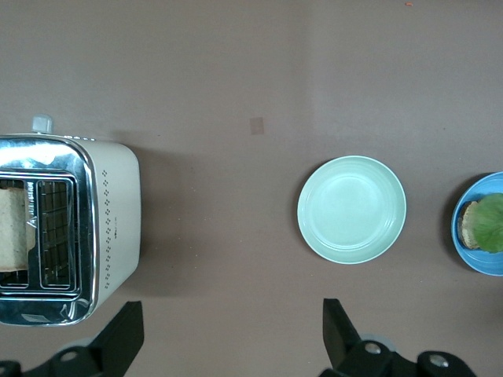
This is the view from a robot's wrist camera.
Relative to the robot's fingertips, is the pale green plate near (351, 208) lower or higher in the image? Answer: higher
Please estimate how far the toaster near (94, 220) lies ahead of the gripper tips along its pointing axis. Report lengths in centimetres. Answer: 22.1cm
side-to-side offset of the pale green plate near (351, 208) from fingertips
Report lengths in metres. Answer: 0.191m to the right
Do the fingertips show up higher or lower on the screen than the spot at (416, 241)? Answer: lower
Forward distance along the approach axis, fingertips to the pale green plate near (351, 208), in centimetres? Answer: 40.2cm
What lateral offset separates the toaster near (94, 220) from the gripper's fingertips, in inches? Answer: 7.6in to the left
